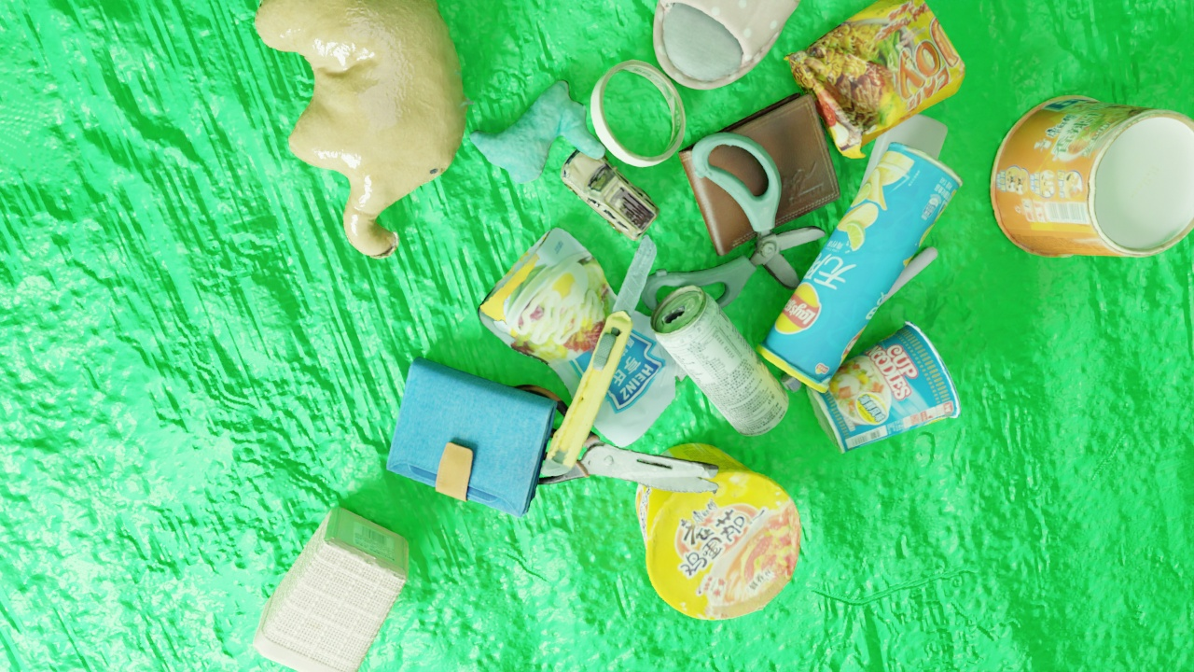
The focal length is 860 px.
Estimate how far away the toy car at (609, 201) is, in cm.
72.2
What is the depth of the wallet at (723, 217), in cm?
74.2
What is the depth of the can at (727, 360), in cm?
74.7
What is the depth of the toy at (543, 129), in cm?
69.9
